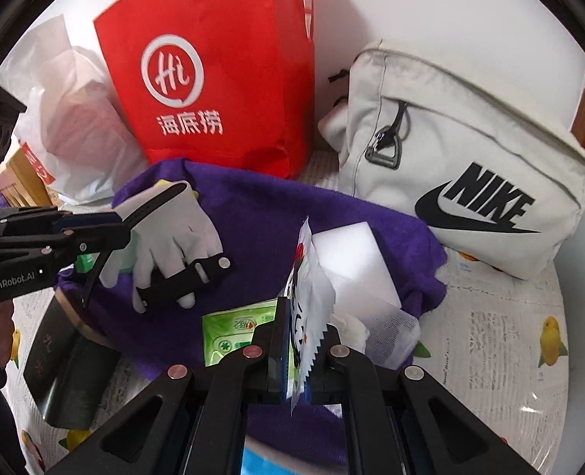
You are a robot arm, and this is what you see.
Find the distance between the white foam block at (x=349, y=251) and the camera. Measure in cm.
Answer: About 18.2 cm
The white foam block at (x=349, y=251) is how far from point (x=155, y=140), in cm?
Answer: About 27.5 cm
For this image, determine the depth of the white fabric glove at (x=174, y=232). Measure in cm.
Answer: About 20.6 cm
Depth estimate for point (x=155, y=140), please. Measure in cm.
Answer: About 26.0 cm
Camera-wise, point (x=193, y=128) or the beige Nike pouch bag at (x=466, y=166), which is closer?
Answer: The beige Nike pouch bag at (x=466, y=166)
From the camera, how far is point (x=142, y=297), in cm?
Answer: About 17.0 cm
